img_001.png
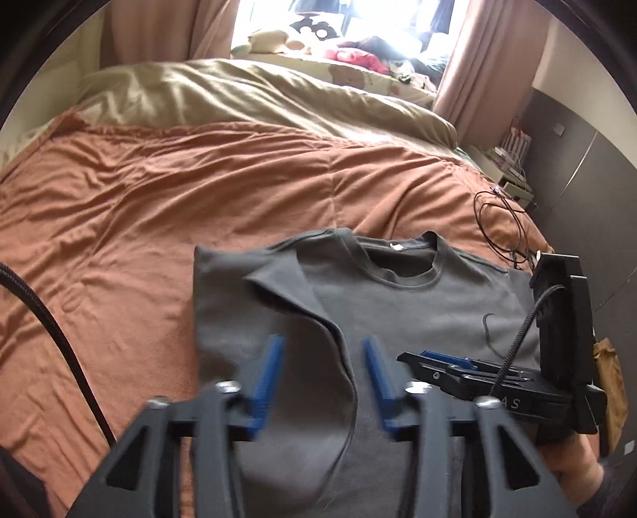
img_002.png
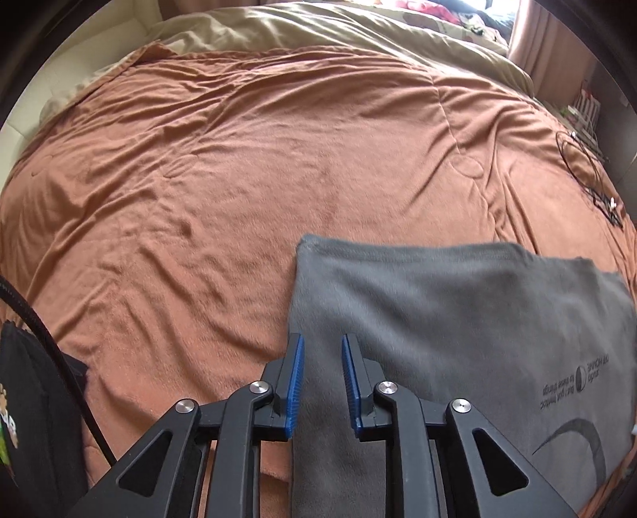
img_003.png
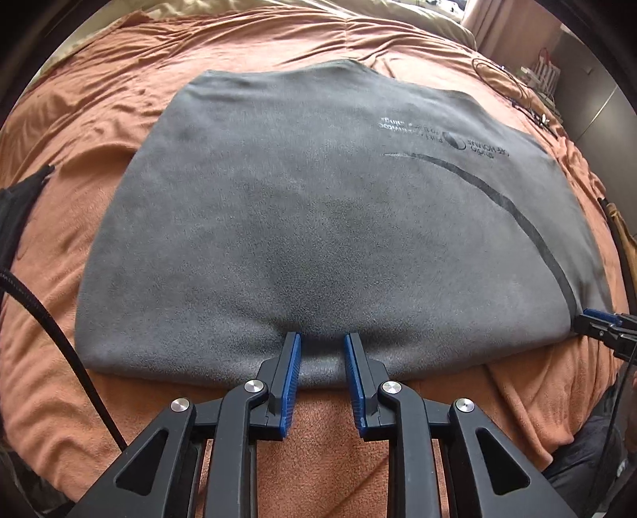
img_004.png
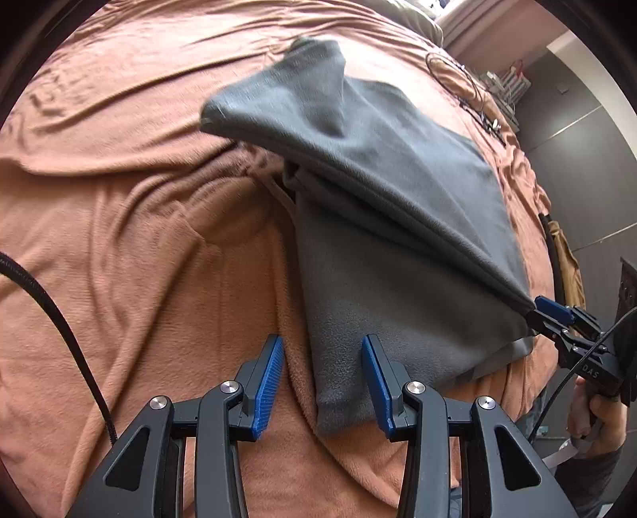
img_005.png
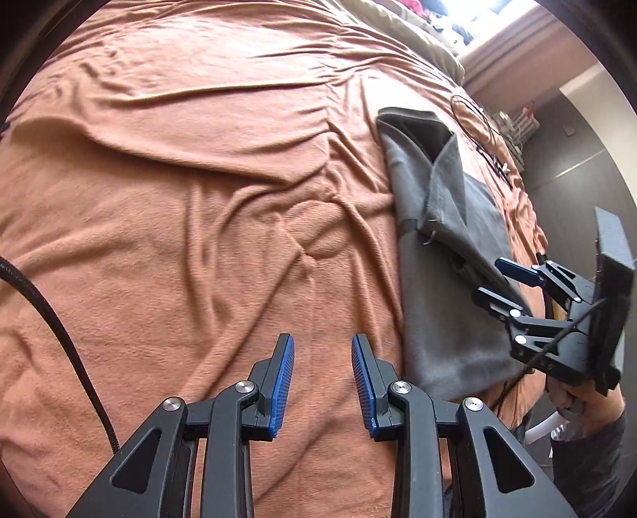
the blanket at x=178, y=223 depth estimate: 13.8cm.
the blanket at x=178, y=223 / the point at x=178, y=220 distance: 0.2cm.
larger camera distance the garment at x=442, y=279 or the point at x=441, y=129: The point at x=441, y=129.
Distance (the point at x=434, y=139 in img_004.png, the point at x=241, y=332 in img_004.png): 30.0cm.
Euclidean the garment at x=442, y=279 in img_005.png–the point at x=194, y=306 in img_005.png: 20.1cm.
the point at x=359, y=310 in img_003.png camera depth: 12.0cm.
